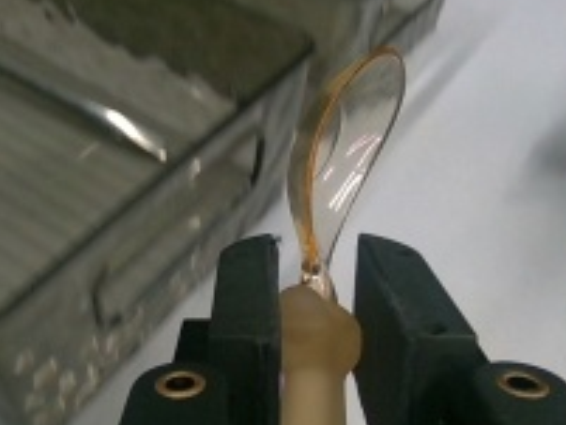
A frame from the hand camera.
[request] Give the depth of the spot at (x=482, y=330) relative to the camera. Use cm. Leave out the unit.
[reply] 24.0
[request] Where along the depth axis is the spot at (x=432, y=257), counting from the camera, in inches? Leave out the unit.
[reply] 10.3
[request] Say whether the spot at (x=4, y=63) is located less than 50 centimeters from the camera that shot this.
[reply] yes
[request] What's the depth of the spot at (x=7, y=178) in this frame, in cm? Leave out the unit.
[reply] 25.9
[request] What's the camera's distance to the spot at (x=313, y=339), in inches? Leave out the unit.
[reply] 3.6
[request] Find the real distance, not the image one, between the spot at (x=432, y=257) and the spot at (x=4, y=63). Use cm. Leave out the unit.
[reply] 23.1
